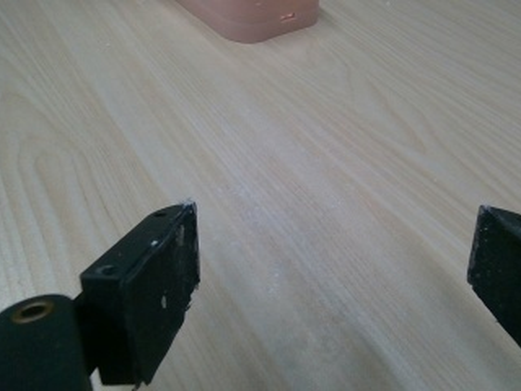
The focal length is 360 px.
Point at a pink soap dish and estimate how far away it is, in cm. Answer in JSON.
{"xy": [249, 20], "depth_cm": 23.3}
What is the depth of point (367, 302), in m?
0.139
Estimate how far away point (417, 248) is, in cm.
15.7
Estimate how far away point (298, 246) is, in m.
0.150
